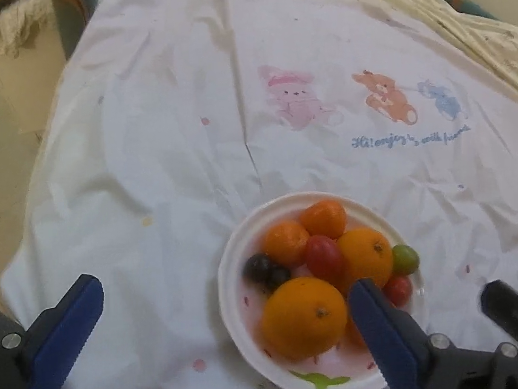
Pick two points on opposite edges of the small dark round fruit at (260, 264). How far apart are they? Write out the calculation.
Real span ≈ 2.4 cm
Edges: (251, 280), (266, 255)
Apparent span = √((266 - 251)² + (280 - 255)²) = 29 px
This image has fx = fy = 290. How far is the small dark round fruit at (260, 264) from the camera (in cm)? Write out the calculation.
Distance = focal length · real span / apparent span = 290 · 2.4 / 29 = 24.0 cm
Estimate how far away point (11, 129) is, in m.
1.045
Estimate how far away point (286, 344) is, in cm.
18.4
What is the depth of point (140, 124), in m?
0.326
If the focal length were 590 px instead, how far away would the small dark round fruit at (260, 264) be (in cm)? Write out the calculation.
Distance = focal length · real span / apparent span = 590 · 2.4 / 29 = 48.8 cm
